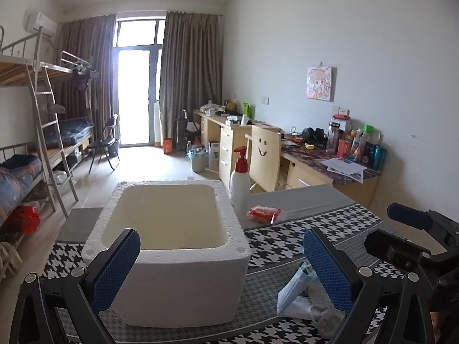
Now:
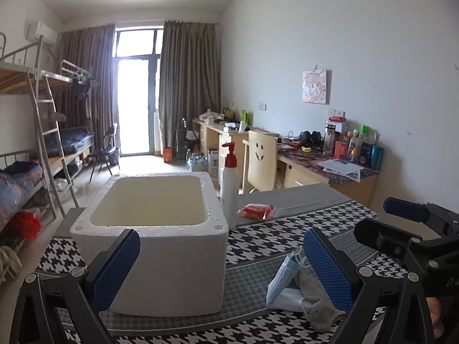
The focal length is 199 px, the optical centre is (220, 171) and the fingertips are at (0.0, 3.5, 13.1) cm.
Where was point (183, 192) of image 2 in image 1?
[195, 201]
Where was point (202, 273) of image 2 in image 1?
[221, 291]
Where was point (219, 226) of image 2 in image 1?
[241, 248]
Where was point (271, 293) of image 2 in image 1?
[283, 302]
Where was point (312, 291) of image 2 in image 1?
[321, 300]
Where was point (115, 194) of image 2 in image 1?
[124, 204]
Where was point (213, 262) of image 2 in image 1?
[233, 281]
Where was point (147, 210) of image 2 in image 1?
[157, 219]
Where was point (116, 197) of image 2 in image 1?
[125, 208]
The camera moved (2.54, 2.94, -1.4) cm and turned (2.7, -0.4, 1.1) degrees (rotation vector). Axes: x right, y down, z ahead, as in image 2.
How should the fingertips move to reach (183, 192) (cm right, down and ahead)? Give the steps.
In image 1: (195, 201)
Lens distortion: small
Without the rotation = (195, 201) rotated by (-2.7, 0.4, -1.1) degrees = (197, 211)
Parallax in y = 211 - 192 = 19 px
Pixels from centre = 211 - 171 = 40 px
Depth = (focal length * move down - pixels from centre * move ahead) / parallax = (199 * 2.94 - 40 * (-1.4)) / 19 = (585.06 - (-56)) / 19 = 641.06 / 19 = 33.7 cm
Right of the camera: about -6.5 cm
Down from the camera: about 3.6 cm
Offset = (right, down, depth) - fingertips = (-6.5, 3.6, 33.7) - (0.0, 3.5, 13.1) = (-6.5, 0.1, 20.6) cm
Would the fingertips close on that exact spot? no
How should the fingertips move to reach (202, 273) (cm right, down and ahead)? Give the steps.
In image 1: (221, 291)
Lens distortion: too large to triangulate
Depth by eye: about 20.1 cm
Right of the camera: about -2.0 cm
Down from the camera: about 11.4 cm
Offset = (right, down, depth) - fingertips = (-2.0, 11.4, 20.1) - (0.0, 3.5, 13.1) = (-2.0, 7.9, 7.0) cm
Would the fingertips close on that exact spot? no
